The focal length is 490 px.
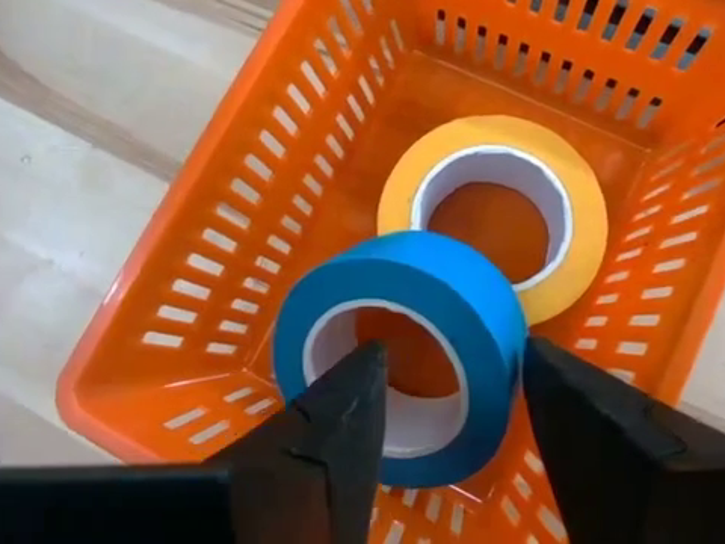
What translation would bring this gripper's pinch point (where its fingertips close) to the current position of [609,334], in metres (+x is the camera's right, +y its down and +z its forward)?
(0.038, -0.003, 0.007)

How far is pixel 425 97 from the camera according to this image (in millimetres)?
163

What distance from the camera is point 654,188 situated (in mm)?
134

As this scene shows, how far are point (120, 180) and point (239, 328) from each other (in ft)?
0.249

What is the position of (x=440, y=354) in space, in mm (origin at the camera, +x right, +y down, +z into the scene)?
(24, 25, 147)

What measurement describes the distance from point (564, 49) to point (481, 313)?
89mm

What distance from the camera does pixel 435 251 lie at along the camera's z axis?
10.8 cm

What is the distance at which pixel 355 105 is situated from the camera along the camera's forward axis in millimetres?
159

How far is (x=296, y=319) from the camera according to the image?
0.112 metres

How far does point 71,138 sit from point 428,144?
0.135 m

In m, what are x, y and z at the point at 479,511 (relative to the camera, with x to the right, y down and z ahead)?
(0.033, 0.068, 0.136)

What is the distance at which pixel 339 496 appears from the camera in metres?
0.065

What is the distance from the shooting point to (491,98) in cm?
15.8

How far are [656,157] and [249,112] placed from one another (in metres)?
0.120

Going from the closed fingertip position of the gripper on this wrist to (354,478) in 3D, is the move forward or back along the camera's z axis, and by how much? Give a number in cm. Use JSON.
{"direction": "back", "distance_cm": 3.3}

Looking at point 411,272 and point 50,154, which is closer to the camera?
point 411,272

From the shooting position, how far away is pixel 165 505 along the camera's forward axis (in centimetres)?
3.8

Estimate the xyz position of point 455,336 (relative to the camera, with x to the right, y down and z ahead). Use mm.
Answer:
(20, 13, 101)

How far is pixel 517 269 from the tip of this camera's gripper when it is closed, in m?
0.052

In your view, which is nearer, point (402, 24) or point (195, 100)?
point (402, 24)

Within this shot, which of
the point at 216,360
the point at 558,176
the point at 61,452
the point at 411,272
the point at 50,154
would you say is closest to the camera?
the point at 411,272

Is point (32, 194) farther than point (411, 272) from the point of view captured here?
Yes

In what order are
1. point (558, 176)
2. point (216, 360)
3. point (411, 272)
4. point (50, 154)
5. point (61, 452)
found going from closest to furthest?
point (411, 272) → point (558, 176) → point (216, 360) → point (61, 452) → point (50, 154)

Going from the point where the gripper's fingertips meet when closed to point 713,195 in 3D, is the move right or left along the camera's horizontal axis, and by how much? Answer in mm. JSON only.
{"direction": "right", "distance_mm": 54}

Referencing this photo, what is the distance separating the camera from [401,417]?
0.414ft

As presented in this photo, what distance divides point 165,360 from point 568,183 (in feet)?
0.373

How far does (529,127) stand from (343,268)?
0.220ft
